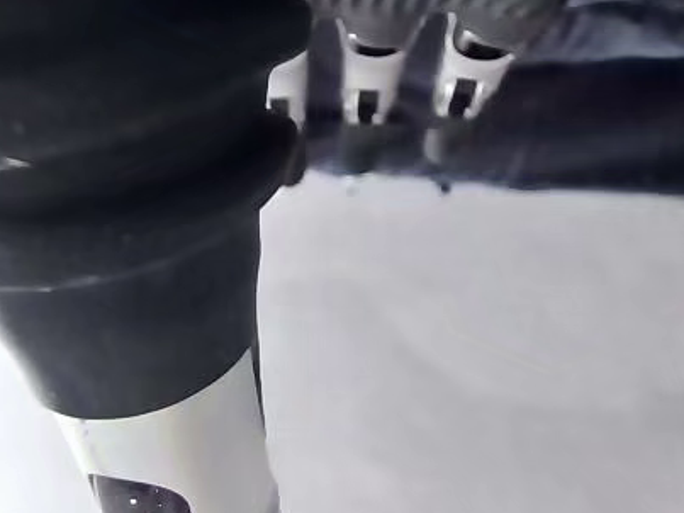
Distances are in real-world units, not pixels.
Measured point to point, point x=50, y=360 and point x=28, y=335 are 0.2 inches apart.
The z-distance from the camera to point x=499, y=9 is 3.0 inches.
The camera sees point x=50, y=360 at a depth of 2.5 inches.
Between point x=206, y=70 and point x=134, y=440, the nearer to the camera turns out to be point x=206, y=70.
